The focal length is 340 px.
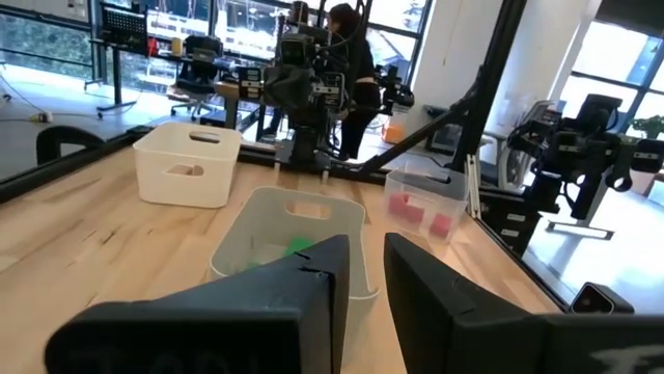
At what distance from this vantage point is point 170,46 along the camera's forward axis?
11.661 ft

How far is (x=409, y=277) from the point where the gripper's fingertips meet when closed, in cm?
3.3

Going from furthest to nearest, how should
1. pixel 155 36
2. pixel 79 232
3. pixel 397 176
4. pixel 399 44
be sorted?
1. pixel 399 44
2. pixel 155 36
3. pixel 397 176
4. pixel 79 232

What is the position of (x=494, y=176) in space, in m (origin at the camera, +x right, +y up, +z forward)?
(1.097, 0.099, 2.312)

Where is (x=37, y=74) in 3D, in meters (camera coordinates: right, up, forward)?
(-3.524, 1.374, 3.937)

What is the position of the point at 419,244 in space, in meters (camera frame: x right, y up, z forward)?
(0.135, -0.087, 0.540)

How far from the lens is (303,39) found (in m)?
0.560

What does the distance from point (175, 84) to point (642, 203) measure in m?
5.314

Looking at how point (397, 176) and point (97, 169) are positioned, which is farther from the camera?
point (397, 176)

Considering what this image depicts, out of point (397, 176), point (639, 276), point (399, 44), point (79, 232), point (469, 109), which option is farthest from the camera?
point (399, 44)

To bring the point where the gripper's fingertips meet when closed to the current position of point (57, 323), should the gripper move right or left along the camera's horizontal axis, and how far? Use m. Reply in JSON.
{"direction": "left", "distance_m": 0.241}

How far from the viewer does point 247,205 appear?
0.378 meters

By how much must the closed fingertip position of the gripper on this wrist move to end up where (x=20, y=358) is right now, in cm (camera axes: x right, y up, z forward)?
(-24.1, -10.4, 13.5)

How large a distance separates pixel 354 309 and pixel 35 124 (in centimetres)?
399.7

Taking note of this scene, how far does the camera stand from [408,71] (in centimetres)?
442.5

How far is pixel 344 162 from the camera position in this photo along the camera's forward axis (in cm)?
81.7

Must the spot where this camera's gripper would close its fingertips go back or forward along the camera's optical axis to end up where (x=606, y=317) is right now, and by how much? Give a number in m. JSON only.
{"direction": "back", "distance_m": 0.073}

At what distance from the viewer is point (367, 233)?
54.3 centimetres

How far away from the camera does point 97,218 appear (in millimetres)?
428

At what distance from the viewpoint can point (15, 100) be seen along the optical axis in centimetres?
336.9

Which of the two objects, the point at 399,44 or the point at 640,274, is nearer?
the point at 640,274

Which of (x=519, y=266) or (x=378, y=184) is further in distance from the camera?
(x=378, y=184)

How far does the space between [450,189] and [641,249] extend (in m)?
3.298

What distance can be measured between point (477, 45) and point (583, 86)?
52.22 inches

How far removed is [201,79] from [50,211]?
3.556 m

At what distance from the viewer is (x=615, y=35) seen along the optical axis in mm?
3729

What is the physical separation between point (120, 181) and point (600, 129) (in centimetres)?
96.3
